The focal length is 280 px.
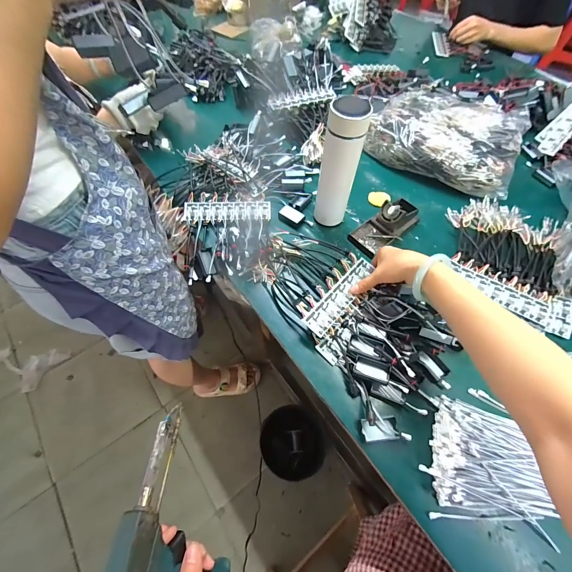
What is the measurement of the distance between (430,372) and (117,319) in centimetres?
50.5

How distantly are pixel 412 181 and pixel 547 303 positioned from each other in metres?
0.370

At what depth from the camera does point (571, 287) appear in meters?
0.484

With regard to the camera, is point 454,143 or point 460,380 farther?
point 454,143

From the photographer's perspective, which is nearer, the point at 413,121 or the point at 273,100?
the point at 413,121

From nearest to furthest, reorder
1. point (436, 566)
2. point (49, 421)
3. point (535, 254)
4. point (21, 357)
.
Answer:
point (436, 566) → point (535, 254) → point (49, 421) → point (21, 357)

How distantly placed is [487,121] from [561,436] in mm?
685

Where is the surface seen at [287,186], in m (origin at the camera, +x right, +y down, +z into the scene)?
(0.003, -0.221, 0.624)

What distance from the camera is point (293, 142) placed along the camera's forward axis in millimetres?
686

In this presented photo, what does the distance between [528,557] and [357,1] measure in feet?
4.577

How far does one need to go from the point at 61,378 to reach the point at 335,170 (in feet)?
4.128

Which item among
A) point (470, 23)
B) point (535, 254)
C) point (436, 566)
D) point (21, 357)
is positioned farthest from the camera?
point (21, 357)

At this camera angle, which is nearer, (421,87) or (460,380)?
(460,380)

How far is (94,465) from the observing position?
3.176ft

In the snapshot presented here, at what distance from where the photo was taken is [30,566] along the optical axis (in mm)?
852

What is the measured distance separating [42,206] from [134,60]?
226mm

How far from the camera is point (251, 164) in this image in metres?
0.630

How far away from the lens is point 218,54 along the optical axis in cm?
84.3

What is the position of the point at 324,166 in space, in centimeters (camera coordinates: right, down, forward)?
(6.8, -21.1, 49.4)

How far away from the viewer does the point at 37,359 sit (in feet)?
3.645

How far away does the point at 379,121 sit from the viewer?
0.659m

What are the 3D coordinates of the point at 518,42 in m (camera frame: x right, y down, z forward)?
(0.808, -0.844, 0.974)

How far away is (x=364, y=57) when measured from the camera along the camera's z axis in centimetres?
97.8
